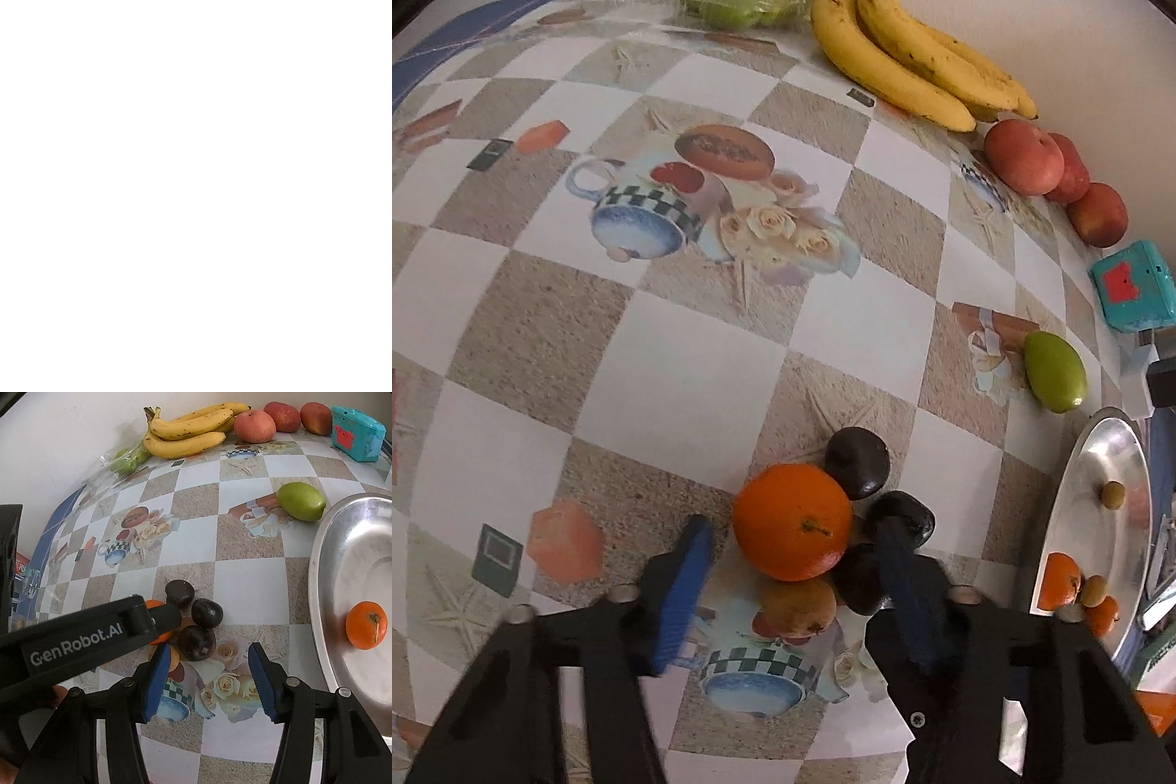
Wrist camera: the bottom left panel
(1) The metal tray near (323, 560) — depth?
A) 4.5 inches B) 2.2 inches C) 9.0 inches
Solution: A
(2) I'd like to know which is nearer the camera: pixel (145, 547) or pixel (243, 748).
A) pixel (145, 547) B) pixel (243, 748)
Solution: B
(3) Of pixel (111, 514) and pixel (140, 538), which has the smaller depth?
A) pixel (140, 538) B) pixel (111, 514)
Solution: A
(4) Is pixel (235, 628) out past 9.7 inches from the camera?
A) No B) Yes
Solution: A
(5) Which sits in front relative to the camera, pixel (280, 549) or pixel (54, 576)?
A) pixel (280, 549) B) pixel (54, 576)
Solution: A
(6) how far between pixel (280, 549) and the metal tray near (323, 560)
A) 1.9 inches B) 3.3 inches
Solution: A
